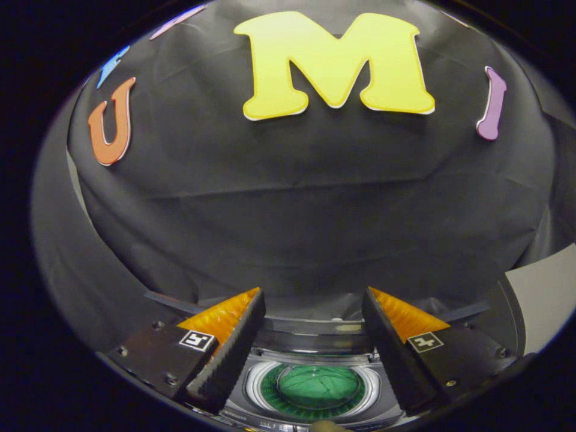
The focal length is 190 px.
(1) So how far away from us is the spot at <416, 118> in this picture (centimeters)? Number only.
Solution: 27.5
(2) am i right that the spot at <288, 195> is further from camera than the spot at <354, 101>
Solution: yes
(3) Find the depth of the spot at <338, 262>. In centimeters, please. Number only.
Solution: 56.4
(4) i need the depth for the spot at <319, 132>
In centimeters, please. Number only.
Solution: 32.9
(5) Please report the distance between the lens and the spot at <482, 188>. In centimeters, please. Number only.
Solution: 33.2
